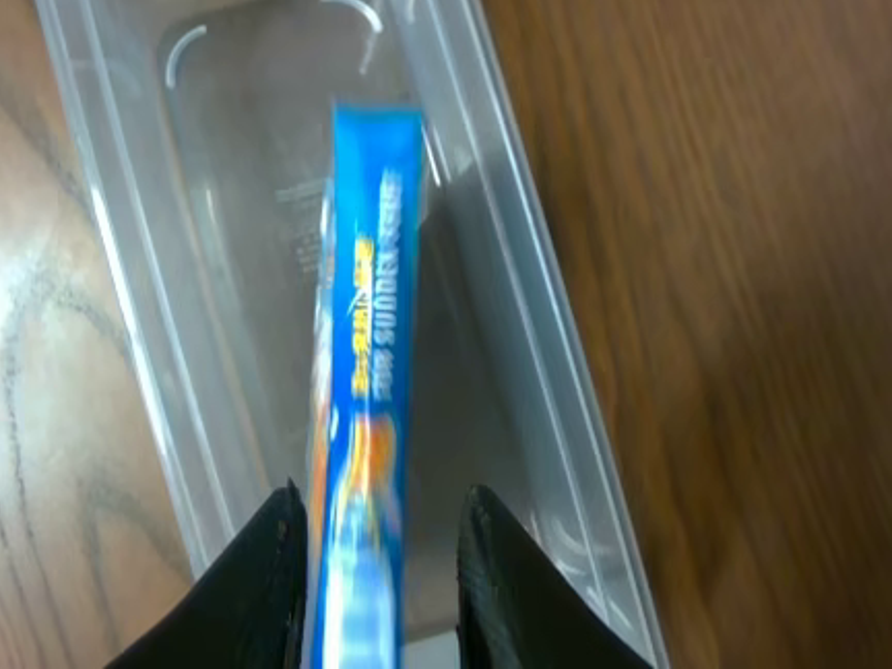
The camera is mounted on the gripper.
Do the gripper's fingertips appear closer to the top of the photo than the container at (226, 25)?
no

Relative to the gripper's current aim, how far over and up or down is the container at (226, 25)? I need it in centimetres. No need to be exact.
left 7, up 6

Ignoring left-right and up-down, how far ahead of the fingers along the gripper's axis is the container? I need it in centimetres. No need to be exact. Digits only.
25

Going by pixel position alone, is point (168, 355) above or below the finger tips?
above

